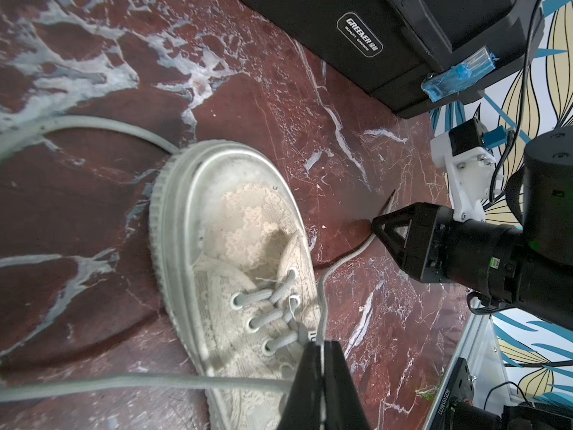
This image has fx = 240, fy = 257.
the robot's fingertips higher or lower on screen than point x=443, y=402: higher
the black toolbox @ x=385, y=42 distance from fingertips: 0.276 m
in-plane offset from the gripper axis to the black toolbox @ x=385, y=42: 0.067 m right and 0.124 m up
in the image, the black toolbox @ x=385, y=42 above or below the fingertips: above
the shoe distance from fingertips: 0.077 m
